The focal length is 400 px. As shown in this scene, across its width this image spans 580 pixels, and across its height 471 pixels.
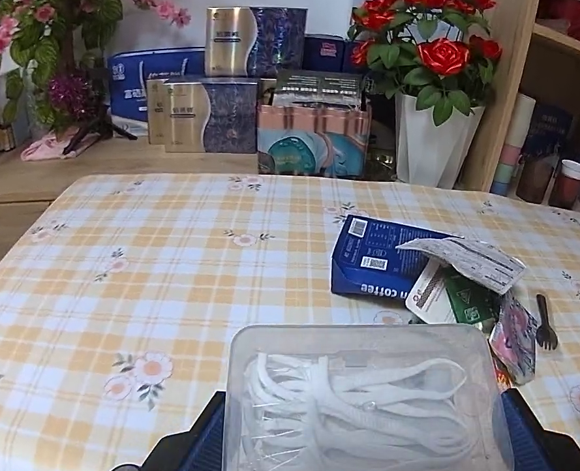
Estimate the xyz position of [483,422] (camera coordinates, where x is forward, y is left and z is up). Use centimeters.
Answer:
(10.1, -5.7, -5.6)

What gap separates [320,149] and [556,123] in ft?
2.243

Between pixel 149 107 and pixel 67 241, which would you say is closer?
pixel 67 241

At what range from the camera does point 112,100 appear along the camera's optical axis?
0.944 metres

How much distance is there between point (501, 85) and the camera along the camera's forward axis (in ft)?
2.081

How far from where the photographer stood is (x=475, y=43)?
0.631 meters

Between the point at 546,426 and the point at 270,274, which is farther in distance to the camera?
the point at 270,274

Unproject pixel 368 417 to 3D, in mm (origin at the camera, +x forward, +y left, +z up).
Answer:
(110, -22, -54)

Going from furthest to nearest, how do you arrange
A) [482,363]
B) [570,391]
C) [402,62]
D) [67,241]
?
1. [402,62]
2. [67,241]
3. [570,391]
4. [482,363]

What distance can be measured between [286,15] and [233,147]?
310mm

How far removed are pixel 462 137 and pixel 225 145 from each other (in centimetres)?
49.7

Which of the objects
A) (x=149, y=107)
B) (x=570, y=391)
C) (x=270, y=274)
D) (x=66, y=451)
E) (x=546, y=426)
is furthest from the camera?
(x=149, y=107)

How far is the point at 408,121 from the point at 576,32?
507mm

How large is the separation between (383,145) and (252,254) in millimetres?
571

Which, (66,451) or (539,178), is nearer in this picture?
(66,451)

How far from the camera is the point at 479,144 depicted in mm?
733

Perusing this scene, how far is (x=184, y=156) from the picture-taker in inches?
34.25

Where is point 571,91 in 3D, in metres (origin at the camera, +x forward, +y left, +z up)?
(0.870, -0.752, 0.439)

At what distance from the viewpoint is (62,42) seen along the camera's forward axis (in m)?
0.817

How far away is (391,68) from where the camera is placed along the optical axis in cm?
68.2

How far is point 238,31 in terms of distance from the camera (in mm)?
779

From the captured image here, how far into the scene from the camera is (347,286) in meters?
0.412

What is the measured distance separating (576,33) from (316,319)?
88.6 cm
